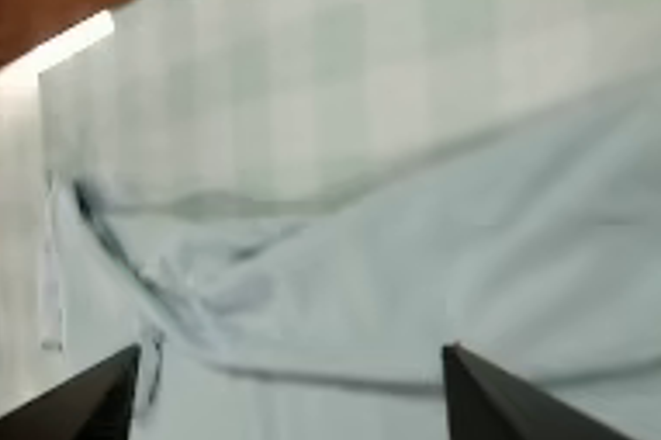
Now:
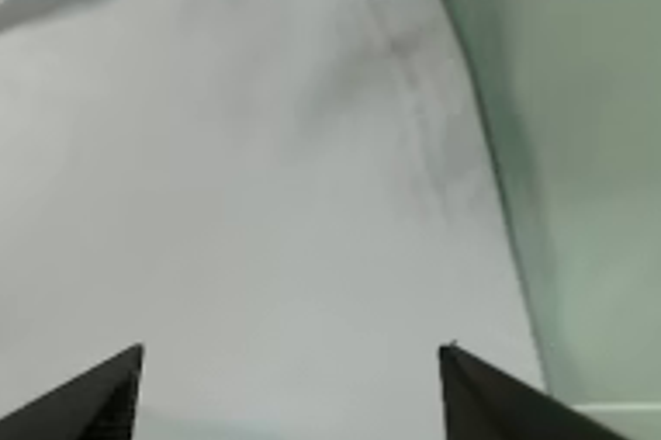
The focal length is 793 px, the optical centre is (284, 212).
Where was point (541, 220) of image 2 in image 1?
out of view
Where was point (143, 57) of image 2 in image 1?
out of view
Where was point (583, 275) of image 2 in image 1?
out of view
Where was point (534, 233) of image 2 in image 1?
out of view
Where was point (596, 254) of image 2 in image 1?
out of view
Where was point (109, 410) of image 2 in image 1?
on the gripper
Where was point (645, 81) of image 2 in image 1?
out of view
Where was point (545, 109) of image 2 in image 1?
out of view
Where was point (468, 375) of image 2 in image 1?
on the gripper
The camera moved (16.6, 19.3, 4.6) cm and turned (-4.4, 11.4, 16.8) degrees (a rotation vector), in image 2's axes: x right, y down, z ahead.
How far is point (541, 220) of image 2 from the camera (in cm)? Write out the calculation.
In image 1: out of view, so can't triangulate
Estimated depth ≈ 20.9 cm
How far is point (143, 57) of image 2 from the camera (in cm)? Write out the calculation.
In image 1: out of view, so can't triangulate
Estimated depth ≈ 28.7 cm
